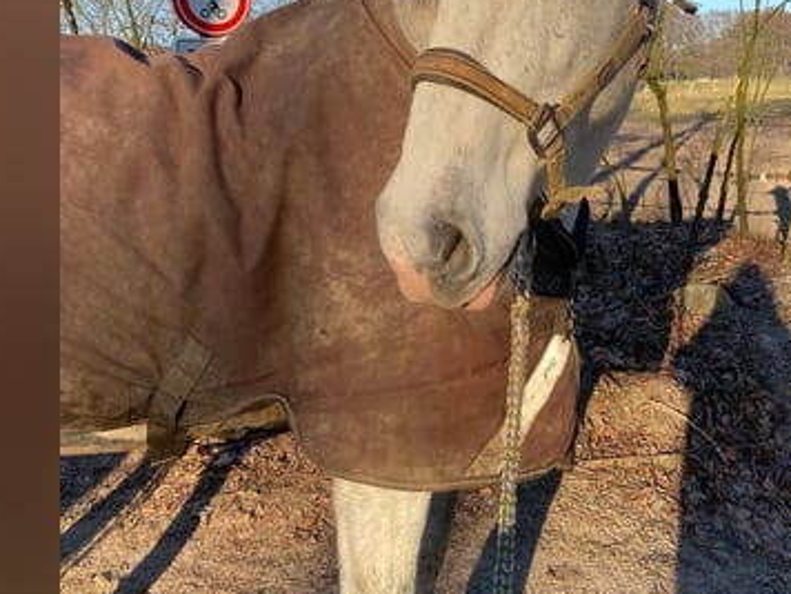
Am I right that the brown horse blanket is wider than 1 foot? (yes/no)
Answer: yes
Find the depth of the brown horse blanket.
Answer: 5.0 feet
